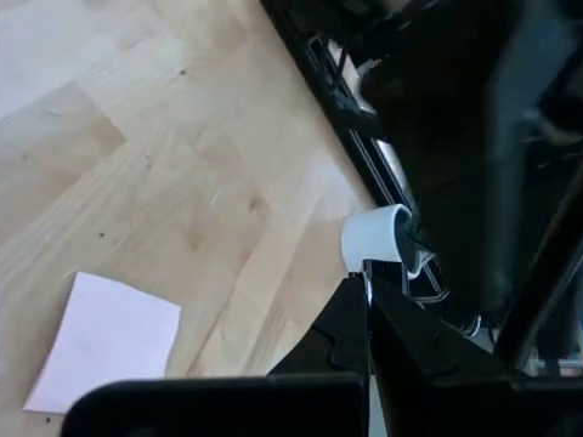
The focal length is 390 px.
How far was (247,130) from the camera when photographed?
0.40 meters

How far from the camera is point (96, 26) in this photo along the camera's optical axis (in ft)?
0.95

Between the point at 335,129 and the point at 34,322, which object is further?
the point at 335,129

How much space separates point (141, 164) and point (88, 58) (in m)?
0.08

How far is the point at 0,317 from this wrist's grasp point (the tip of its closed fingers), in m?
0.20

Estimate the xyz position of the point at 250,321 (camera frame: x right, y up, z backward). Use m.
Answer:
(-0.034, -0.089, -0.345)

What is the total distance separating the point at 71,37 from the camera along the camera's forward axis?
0.27 m

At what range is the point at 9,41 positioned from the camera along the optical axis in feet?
0.80

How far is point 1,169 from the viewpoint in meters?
0.23

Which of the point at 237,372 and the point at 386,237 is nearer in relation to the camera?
the point at 237,372

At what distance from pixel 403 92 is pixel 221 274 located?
0.25 metres

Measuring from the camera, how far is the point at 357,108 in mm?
546

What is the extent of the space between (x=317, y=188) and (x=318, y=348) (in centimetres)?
42.4

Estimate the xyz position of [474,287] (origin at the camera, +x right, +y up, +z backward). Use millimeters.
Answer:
(47, -18, -96)

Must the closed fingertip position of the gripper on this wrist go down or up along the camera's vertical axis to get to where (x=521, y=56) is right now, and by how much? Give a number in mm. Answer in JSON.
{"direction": "up", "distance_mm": 64}

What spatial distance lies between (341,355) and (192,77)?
0.34 metres

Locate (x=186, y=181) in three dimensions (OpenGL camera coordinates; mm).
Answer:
(-83, 29, -324)

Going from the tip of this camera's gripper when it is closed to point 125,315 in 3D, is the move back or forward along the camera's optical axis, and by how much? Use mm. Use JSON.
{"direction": "forward", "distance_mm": 149}

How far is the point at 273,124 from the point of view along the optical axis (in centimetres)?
44.0

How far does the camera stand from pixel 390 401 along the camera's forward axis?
81 mm

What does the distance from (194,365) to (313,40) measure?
415 mm

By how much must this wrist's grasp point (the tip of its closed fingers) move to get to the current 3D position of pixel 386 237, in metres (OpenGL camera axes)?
(0.094, -0.002, -0.354)

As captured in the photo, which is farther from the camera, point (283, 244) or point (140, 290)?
point (283, 244)

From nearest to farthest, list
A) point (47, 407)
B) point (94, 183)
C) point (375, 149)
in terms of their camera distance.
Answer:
point (47, 407), point (94, 183), point (375, 149)

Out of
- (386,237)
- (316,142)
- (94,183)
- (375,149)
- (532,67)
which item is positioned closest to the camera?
(532,67)

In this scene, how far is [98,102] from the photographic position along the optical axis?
279 mm

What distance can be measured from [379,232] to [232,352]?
0.765ft
